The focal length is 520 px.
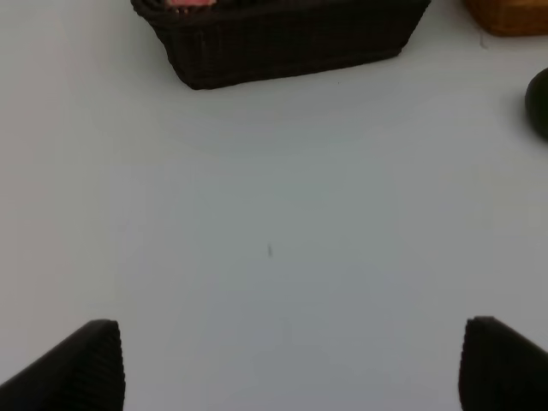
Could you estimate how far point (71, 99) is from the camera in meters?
0.496

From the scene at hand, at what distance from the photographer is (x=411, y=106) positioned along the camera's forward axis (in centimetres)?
51.2

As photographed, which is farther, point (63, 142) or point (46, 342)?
point (63, 142)

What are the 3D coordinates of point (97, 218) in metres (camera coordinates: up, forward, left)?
(-0.008, 0.422, 0.147)

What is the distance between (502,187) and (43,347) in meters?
0.388

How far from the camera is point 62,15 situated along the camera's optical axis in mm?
566

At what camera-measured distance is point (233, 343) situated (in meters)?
0.368

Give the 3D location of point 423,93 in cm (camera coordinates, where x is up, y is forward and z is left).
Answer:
(11.5, 52.3, -14.5)

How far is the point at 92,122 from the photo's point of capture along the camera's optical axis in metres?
0.481

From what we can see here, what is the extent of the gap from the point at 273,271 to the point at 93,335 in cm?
29.5

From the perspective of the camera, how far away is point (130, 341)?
0.366 m

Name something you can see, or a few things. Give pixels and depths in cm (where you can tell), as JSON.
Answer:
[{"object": "dark basket", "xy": [282, 38], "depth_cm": 47.4}, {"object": "tan basket", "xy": [509, 17], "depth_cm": 55.7}, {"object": "pink bottle", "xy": [190, 2]}]

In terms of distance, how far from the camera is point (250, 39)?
0.464 m

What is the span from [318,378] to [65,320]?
0.600 ft

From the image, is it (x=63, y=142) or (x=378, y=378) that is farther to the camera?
(x=63, y=142)

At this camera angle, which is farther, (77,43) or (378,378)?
(77,43)

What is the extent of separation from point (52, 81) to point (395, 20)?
33.2cm

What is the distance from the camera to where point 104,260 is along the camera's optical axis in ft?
1.316
